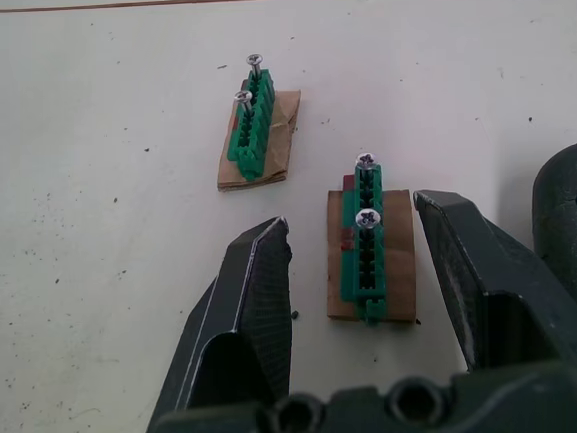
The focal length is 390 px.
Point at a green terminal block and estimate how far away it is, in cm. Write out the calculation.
Pixel: (363, 280)
Endpoints: (359, 156), (364, 320)
Span in pixels = √((364 - 359)² + (320 - 156)²) = 164 px
True span ≈ 4.5 cm
Depth = focal length × true span / span in pixels = 390 × 4.5 / 164 = 10.7 cm
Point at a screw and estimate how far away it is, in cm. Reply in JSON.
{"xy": [367, 217], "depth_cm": 10.2}
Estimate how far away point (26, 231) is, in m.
0.124
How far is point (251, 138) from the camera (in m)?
0.128
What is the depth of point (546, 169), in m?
0.104
